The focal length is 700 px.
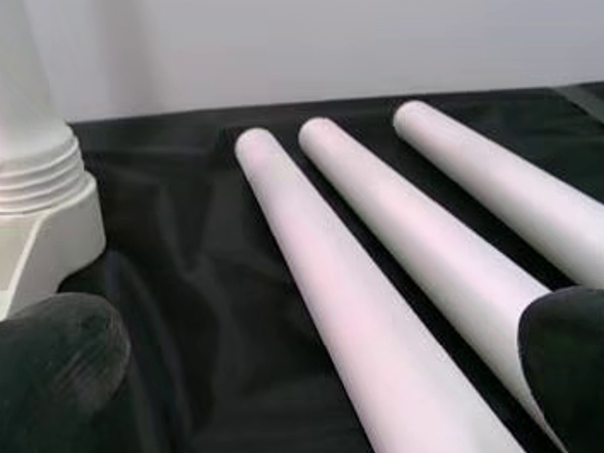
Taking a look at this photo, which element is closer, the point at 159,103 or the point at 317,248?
the point at 317,248

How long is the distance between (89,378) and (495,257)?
196mm

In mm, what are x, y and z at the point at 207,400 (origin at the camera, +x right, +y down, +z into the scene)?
(-32, 59, 228)

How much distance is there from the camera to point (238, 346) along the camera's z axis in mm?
256

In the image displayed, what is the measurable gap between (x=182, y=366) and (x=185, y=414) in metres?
0.027

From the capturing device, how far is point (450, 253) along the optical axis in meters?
0.259

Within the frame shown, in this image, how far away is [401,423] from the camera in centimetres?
18.1

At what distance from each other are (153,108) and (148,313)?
220mm

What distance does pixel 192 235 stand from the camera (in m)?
0.344

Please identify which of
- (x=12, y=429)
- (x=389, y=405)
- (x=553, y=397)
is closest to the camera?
(x=12, y=429)

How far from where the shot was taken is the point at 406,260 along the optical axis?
0.919 ft

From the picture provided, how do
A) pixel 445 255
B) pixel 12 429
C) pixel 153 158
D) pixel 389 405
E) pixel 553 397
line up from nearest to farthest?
pixel 12 429
pixel 553 397
pixel 389 405
pixel 445 255
pixel 153 158

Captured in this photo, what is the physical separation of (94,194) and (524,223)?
0.645 ft

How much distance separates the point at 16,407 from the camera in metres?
0.066

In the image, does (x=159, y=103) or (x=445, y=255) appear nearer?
(x=445, y=255)

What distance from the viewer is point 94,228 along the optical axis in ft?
1.070

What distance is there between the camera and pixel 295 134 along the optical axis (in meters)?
0.448

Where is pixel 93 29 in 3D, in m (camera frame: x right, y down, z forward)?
(-0.135, -0.127, 0.444)

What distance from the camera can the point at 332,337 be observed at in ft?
0.745

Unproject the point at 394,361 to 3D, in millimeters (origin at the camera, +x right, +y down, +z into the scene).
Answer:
(27, 39, 200)

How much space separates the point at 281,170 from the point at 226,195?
57mm

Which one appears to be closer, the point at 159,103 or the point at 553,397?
the point at 553,397

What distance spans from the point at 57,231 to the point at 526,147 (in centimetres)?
27.7
